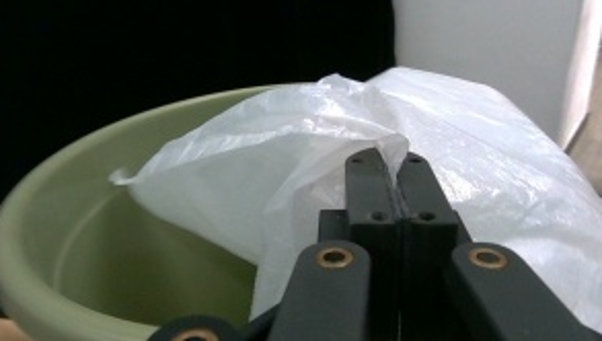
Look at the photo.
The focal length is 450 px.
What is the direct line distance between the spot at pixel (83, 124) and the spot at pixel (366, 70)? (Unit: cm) About 88.7 centimetres apart.
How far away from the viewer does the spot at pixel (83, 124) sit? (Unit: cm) Maybe 125.6 centimetres.
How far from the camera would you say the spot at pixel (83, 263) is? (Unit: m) 0.201 metres or so.
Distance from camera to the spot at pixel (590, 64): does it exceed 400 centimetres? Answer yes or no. no
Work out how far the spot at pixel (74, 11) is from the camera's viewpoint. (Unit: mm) About 1161 millimetres.
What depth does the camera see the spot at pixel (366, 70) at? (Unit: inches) The camera is 60.4 inches from the spot at pixel (366, 70).
